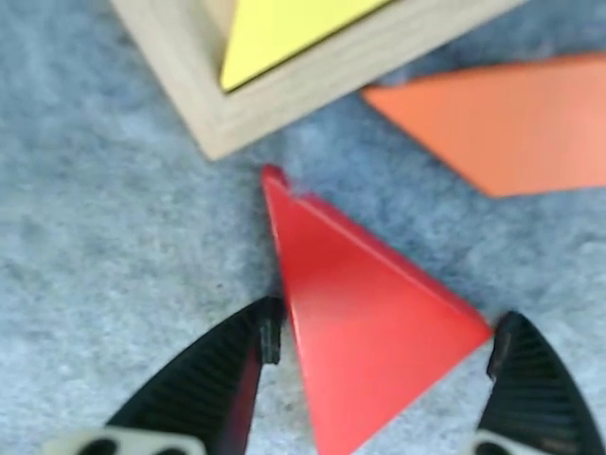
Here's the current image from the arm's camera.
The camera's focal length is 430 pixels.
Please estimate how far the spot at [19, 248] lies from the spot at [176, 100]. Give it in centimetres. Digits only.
6.4
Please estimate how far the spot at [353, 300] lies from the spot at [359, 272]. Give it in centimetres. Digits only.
0.7
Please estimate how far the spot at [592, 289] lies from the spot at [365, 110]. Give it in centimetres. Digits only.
7.4
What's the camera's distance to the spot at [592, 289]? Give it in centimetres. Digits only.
10.9
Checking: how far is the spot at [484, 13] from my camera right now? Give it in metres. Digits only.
0.076
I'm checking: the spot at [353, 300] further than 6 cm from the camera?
yes
